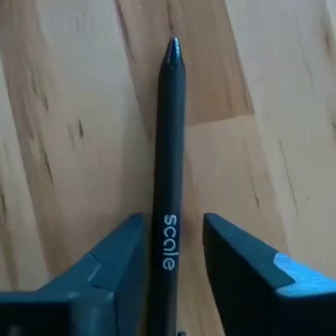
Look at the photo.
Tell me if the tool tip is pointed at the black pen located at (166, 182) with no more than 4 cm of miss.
Yep
